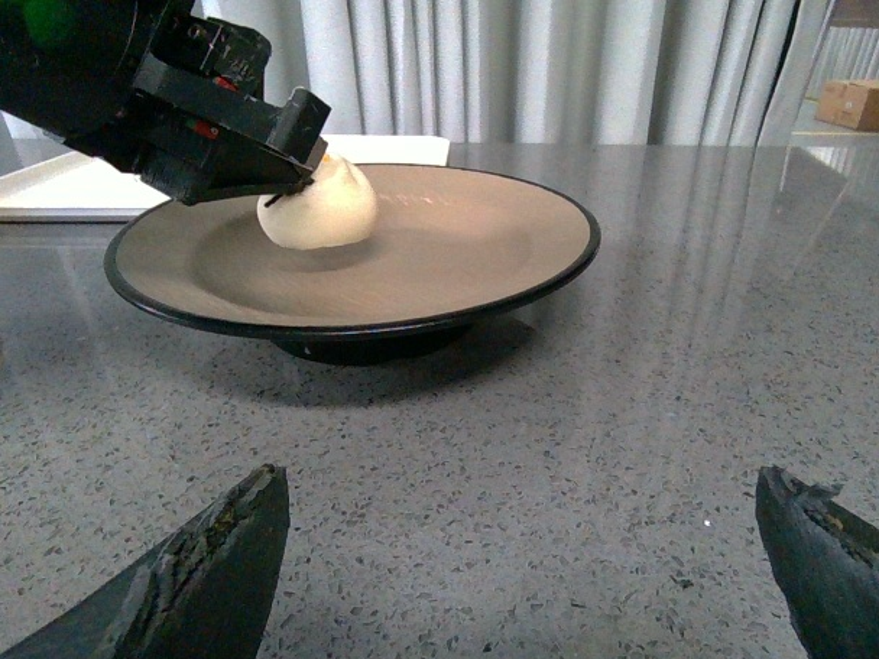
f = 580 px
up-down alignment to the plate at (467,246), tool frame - 3.9 centimeters down
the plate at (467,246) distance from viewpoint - 32.1 centimeters
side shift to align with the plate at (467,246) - 0.6 centimeters to the left
